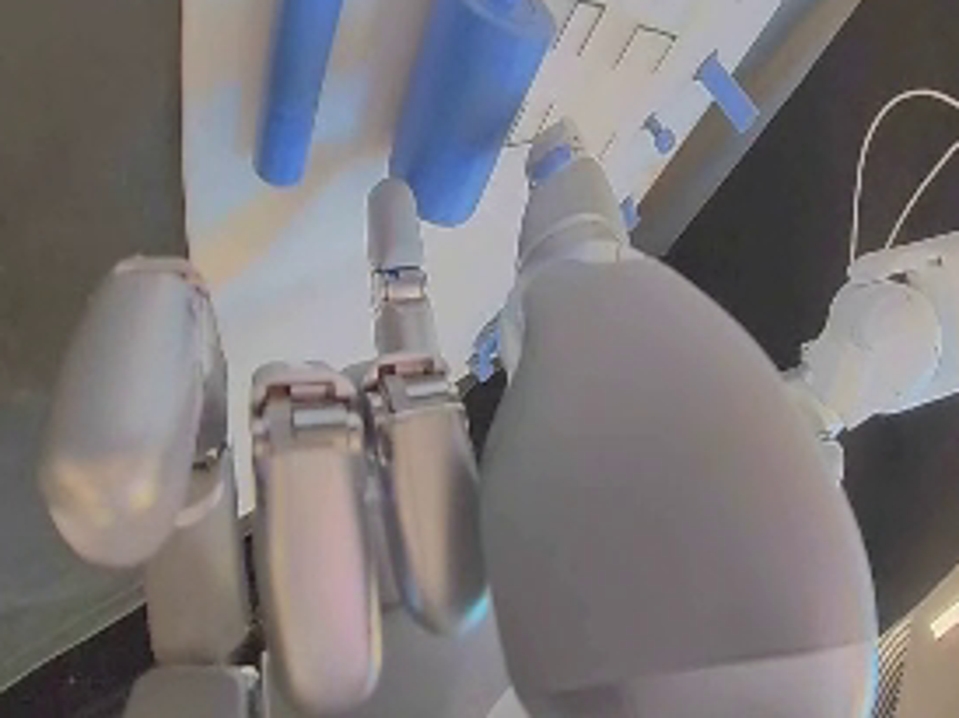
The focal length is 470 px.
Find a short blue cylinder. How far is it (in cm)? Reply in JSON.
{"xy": [488, 33], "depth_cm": 10.1}
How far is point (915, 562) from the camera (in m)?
0.829
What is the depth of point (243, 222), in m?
0.126
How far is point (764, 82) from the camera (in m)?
0.447
